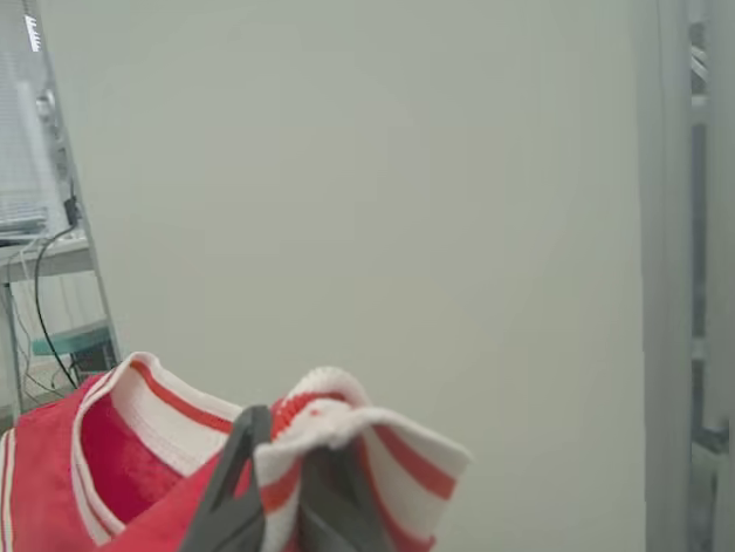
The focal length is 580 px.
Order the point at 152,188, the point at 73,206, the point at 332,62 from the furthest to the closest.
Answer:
the point at 73,206
the point at 152,188
the point at 332,62

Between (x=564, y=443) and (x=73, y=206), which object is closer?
(x=564, y=443)

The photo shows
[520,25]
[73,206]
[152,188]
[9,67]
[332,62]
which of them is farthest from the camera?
[9,67]

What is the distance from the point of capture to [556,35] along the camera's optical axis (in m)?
0.55

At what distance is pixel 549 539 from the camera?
0.64m

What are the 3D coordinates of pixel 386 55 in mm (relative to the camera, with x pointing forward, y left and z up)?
(646, -18, 234)

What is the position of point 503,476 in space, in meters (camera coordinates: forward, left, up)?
(0.654, -0.149, -0.223)

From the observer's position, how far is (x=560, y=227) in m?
0.57

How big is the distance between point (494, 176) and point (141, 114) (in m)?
0.62

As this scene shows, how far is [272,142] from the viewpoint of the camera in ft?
2.53

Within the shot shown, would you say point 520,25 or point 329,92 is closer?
point 520,25

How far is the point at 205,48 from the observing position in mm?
812

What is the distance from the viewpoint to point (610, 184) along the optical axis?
0.55 m

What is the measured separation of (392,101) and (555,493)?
0.45 metres

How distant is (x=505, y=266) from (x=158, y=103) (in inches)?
23.99

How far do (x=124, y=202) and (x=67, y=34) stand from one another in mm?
313

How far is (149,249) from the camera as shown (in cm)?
100.0

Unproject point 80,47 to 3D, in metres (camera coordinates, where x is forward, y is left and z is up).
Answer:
(0.995, 0.512, 0.410)

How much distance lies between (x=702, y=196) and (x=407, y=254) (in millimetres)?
280

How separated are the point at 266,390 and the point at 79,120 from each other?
64.2cm

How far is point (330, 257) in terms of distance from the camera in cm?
74.6

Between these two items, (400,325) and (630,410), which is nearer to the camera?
(630,410)

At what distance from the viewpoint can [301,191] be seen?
2.477 feet
